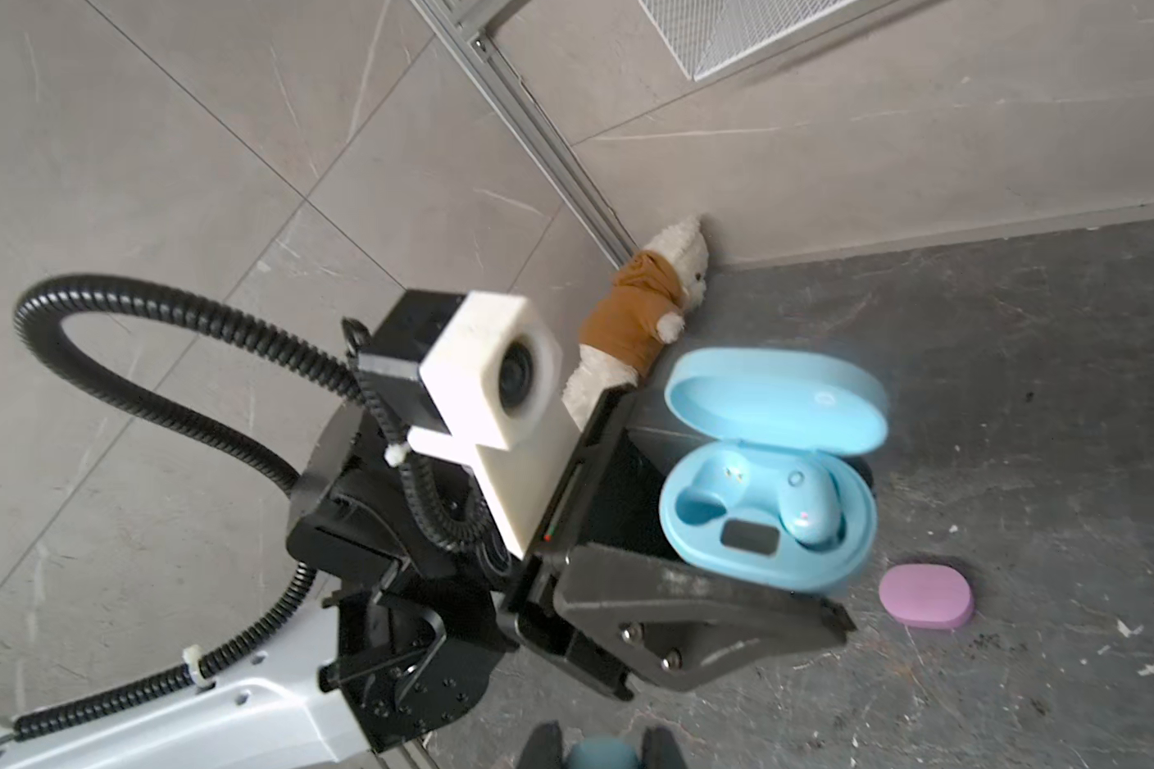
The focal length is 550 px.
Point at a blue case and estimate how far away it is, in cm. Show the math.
Position in the image: (788, 407)
Endpoints: (682, 459), (860, 477)
Size in pixels = √((860 − 682)² + (477 − 459)²) = 179 px
Physical size ≈ 5.1 cm
Depth = focal length × physical size ÷ size in pixels = 550 × 5.1 ÷ 179 = 15.7 cm
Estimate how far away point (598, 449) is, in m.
0.20
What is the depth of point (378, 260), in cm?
66.5
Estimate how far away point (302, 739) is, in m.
0.26
